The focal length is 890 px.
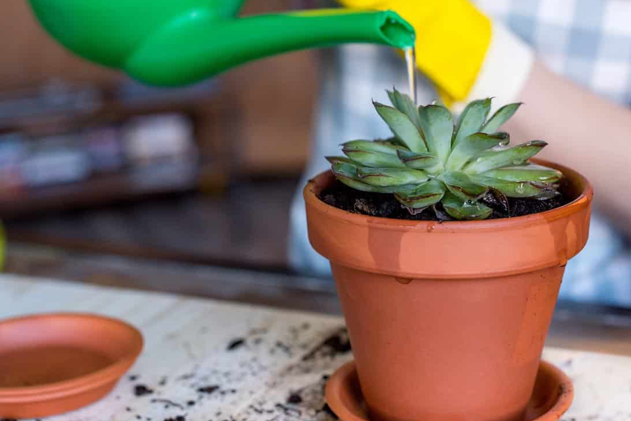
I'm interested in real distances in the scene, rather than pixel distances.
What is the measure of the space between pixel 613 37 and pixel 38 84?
2859mm

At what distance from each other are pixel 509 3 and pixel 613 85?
0.16m

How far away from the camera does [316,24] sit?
66 cm

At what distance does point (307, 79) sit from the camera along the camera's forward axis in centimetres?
379

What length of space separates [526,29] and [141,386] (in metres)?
0.63

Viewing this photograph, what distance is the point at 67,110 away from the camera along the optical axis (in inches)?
132

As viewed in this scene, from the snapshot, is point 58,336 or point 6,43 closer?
point 58,336

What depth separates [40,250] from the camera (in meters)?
1.10

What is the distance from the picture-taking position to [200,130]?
379 cm

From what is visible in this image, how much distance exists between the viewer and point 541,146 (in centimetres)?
58

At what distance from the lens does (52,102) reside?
3411 mm

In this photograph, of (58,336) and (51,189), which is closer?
(58,336)

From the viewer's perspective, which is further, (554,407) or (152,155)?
(152,155)

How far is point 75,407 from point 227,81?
3144 millimetres

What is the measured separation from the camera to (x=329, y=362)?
76 centimetres

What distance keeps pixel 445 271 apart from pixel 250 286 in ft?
1.51

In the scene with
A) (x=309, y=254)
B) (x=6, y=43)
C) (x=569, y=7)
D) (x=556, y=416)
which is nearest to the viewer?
(x=556, y=416)

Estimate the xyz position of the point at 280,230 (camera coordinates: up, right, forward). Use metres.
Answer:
(-0.07, -0.13, 3.29)

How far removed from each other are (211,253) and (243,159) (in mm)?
876

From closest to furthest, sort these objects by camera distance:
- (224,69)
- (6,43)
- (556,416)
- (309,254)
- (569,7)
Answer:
(556,416) < (224,69) < (569,7) < (309,254) < (6,43)

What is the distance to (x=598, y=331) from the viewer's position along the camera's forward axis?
85 centimetres

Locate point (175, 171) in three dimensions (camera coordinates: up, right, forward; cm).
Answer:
(16, -57, 360)

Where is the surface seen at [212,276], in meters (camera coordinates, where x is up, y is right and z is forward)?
(-0.07, -0.12, 1.01)
